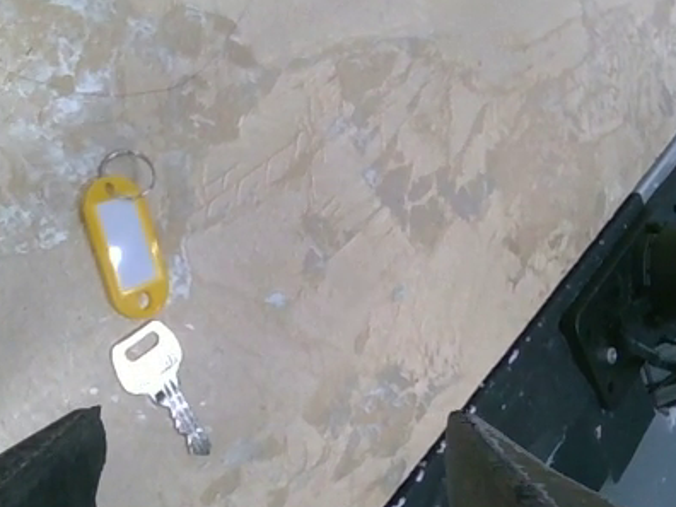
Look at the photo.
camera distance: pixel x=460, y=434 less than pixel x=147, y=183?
yes
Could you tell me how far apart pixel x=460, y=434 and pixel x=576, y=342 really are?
303 millimetres
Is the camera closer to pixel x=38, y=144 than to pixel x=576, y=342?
yes
